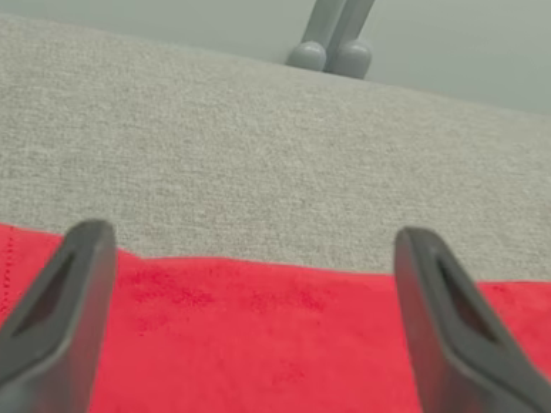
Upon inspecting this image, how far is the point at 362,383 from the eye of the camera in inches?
8.62

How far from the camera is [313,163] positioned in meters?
0.310

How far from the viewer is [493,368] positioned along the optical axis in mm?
79

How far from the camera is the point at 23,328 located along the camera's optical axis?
81 millimetres

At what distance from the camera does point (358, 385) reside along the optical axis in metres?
0.218

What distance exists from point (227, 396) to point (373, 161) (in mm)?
160

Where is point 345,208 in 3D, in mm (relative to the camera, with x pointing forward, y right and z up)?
(289, 29, 0)

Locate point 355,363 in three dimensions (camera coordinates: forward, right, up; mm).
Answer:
(224, 26, -50)

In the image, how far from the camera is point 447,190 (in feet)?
1.078

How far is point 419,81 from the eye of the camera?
77.5 centimetres

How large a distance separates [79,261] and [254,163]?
0.675 ft

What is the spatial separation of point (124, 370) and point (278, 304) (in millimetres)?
59

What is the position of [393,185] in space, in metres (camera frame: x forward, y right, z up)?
(0.315, 0.053, 0.010)

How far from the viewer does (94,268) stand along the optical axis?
92 millimetres

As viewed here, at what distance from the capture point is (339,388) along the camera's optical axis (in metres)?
0.215

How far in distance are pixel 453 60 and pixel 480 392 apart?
731mm
